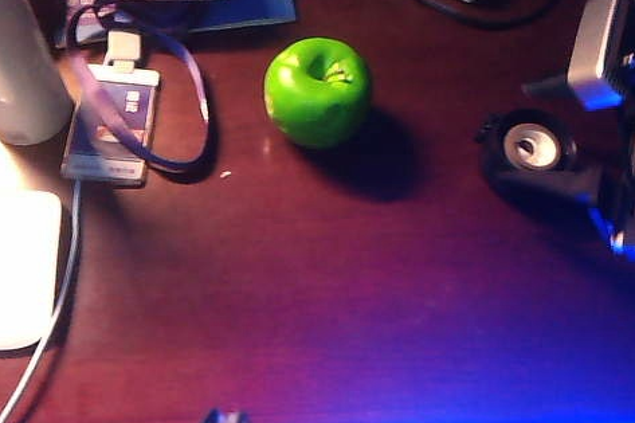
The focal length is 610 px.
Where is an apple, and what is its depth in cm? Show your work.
Location: (317, 81)
Edge pixels: (318, 38), (318, 148)
Apparent span = 148 - 38 = 110 px
Physical span ~ 8.1 cm
Depth = focal length * physical span / apparent span = 610 * 8.1 / 110 = 44.9 cm
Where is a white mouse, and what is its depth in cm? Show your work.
Location: (10, 263)
Edge pixels: (3, 349), (16, 193)
Apparent span = sqrt((16 - 3)**2 + (349 - 193)**2) = 157 px
Physical span ~ 11.0 cm
Depth = focal length * physical span / apparent span = 610 * 11.0 / 157 = 42.7 cm
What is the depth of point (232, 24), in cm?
53.3
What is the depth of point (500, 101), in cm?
51.6
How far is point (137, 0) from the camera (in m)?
0.52
